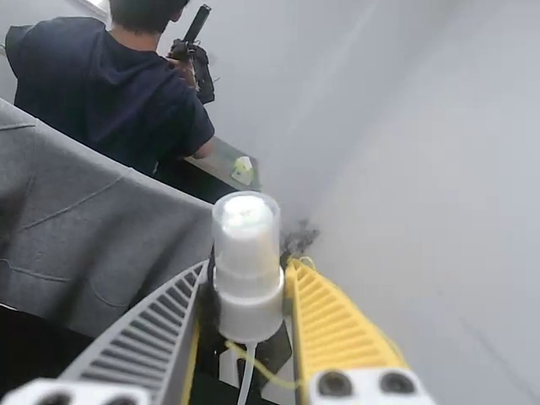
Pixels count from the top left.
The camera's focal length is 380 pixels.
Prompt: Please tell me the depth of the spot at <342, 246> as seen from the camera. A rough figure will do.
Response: 148 centimetres

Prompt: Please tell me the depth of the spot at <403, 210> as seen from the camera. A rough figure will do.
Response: 126 centimetres

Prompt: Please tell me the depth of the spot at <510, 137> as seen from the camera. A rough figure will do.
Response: 103 centimetres

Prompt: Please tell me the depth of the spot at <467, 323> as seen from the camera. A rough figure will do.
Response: 86 centimetres

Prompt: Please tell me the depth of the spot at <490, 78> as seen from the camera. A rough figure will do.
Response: 123 centimetres

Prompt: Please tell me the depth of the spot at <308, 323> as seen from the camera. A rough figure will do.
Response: 10 centimetres

